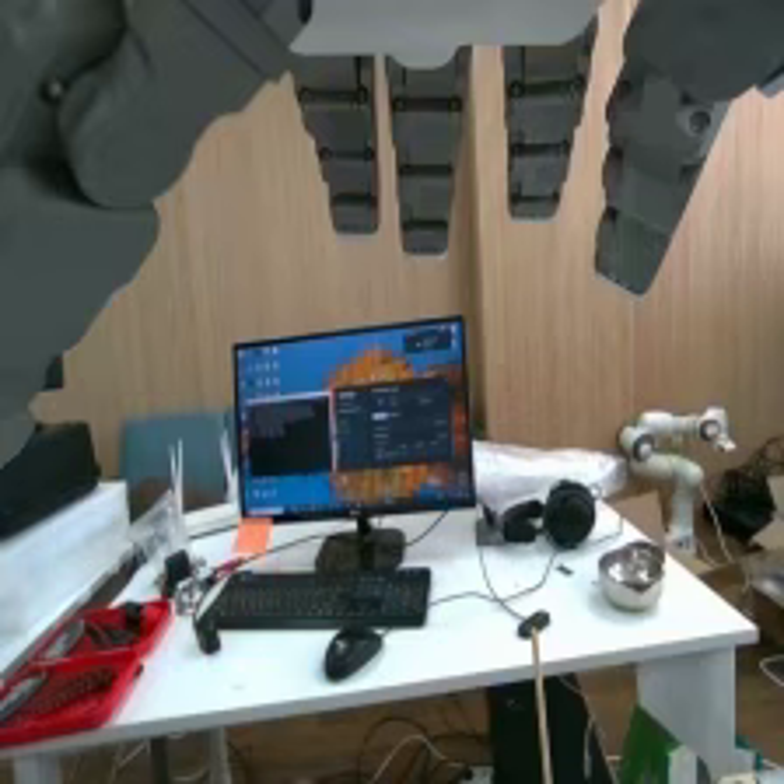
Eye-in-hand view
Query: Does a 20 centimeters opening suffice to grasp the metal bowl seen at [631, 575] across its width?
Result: Yes
